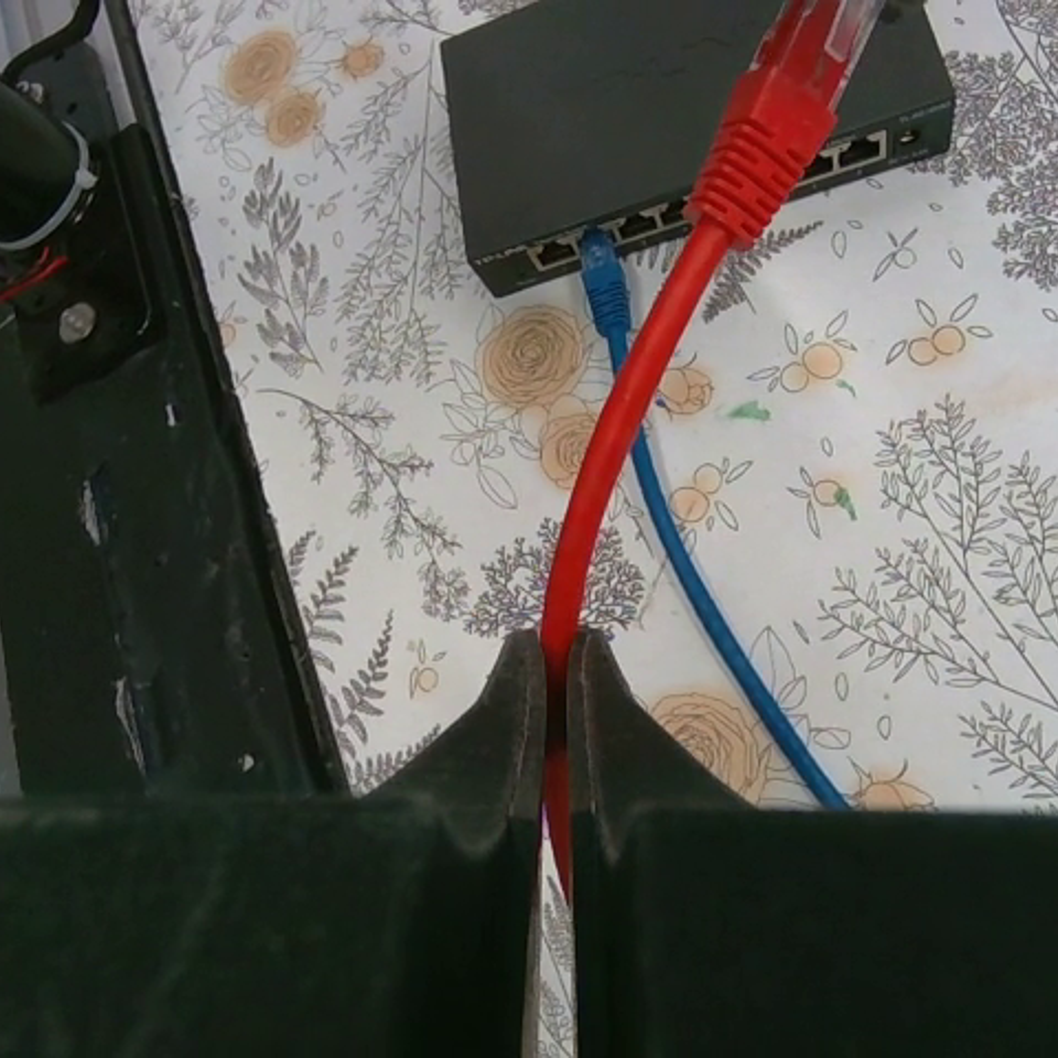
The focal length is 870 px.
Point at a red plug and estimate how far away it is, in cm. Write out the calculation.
Pixel: (776, 126)
Edges: (735, 91), (830, 134)
Size in pixels = sqrt((830 - 735)^2 + (134 - 91)^2) = 104 px
Real size: about 1.5 cm
Depth = focal length * real size / size in pixels = 870 * 1.5 / 104 = 12.5 cm
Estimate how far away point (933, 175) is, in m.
0.273
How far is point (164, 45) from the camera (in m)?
0.416
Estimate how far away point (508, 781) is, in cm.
8.3
